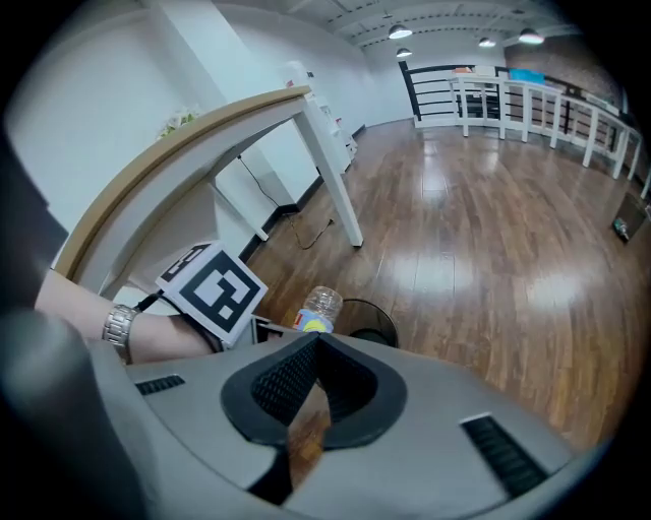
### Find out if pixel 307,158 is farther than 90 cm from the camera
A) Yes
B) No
A)

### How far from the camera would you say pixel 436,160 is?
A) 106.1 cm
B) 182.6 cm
A)

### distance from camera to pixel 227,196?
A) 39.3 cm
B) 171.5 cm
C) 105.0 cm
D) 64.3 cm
C)

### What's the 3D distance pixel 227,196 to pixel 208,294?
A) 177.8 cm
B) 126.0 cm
B)

